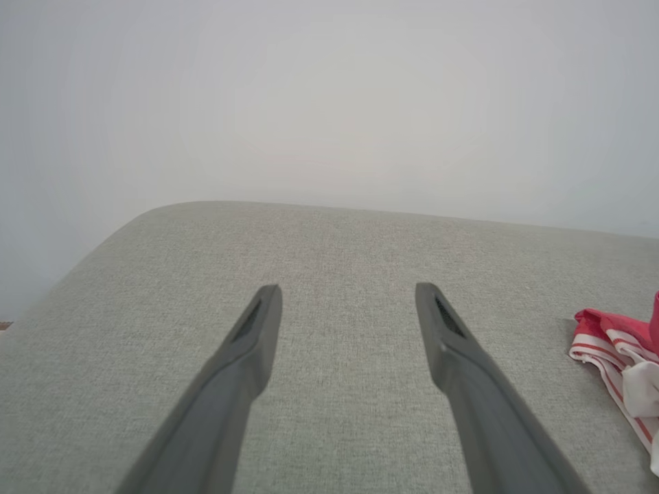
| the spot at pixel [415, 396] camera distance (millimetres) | 227 |
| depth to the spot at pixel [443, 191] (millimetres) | 628 |
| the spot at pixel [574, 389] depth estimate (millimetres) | 226 |
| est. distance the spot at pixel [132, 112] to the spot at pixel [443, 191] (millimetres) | 570 |
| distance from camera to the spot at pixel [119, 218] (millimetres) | 706 |
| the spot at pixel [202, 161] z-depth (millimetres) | 628 |
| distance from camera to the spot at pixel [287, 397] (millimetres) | 228 |
